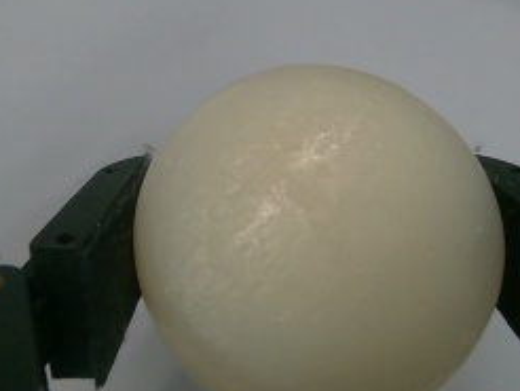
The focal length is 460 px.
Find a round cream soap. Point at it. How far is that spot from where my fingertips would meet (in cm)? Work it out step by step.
Where the fingertips would meet: at (297, 189), depth ≈ 11.4 cm
Round cream soap: at (318, 237), depth ≈ 6.8 cm
Forward = object depth - fingertip depth = 6.8 - 11.4 = -4.6 cm
Right of the fingertips ≈ -0.1 cm
Down from the fingertips ≈ 0.4 cm
Straight-line distance = √(forward² + right² + down²) = √((-4.6)² + (-0.1)² + 0.4²) = 4.6 cm
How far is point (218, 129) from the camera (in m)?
0.078
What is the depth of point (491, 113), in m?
0.165
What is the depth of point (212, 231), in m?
0.071
